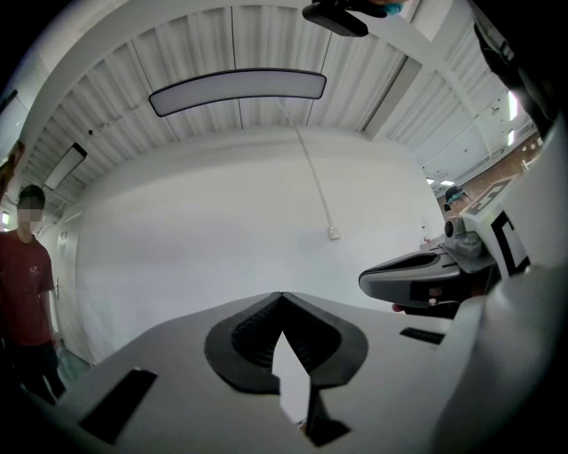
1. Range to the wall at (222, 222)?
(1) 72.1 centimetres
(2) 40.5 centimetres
(1)
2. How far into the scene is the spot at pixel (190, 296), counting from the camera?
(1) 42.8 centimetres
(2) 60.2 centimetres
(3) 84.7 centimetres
(2)
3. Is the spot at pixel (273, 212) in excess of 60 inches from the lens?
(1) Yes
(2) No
(2)
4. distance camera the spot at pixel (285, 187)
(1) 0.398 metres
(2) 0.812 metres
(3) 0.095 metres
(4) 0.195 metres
(2)
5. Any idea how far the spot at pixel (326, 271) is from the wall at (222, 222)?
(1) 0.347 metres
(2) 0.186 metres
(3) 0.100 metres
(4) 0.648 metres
(4)
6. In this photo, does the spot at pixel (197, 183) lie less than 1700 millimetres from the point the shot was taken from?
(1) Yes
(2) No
(1)
